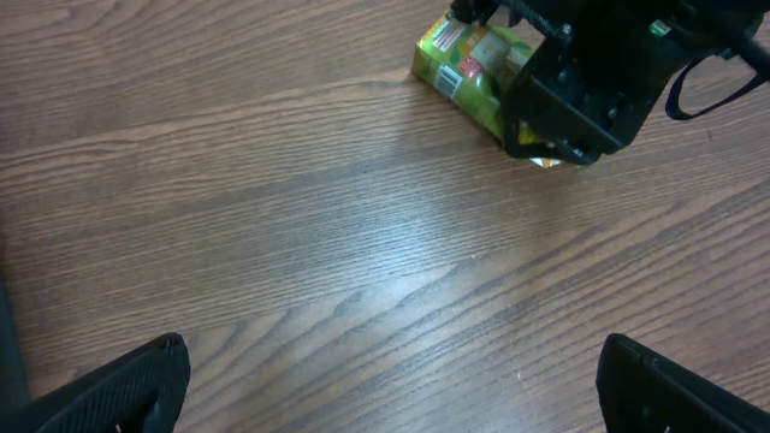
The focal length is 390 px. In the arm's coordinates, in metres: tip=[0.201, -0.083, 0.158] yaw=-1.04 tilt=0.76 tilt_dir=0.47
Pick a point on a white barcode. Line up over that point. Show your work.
White barcode: pixel (448, 83)
Spot straight below the gripper: (368, 345)
Error right in the image ~ 0.053 m
Error up in the image ~ 0.186 m
Image right, in the arm's axes = (cos(yaw), sin(yaw)) = (cos(-1.04), sin(-1.04)) = (0.506, -0.862)
Image up, in the arm's axes = (-sin(yaw), cos(yaw)) = (0.862, 0.506)
Move = error right * image right + error up * image up = 0.053 * (0.506, -0.862) + 0.186 * (0.862, 0.506) = (0.187, 0.048) m
Target = tip + move = (0.201, -0.083) + (0.187, 0.048) = (0.388, -0.035) m
Distance to move = sqrt(0.187**2 + 0.048**2) = 0.193 m
Lined up already (within 0.02 m)? 0.193 >= 0.02, so no
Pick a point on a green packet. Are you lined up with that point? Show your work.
Green packet: pixel (469, 55)
Spot straight below the gripper: (368, 345)
Error right in the image ~ 0.066 m
Error up in the image ~ 0.199 m
Image right, in the arm's axes = (cos(yaw), sin(yaw)) = (cos(-1.04), sin(-1.04)) = (0.506, -0.862)
Image up, in the arm's axes = (-sin(yaw), cos(yaw)) = (0.862, 0.506)
Move = error right * image right + error up * image up = 0.066 * (0.506, -0.862) + 0.199 * (0.862, 0.506) = (0.205, 0.044) m
Target = tip + move = (0.201, -0.083) + (0.205, 0.044) = (0.406, -0.039) m
Distance to move = sqrt(0.205**2 + 0.044**2) = 0.210 m
Lined up (within 0.02 m)? 0.210 >= 0.02, so no
